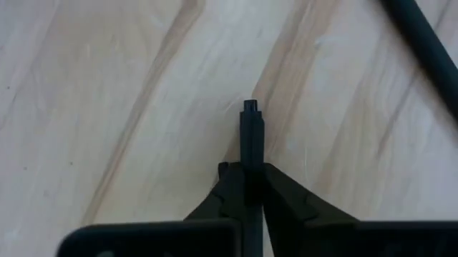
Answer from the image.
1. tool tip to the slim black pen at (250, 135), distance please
About 0.028 m.
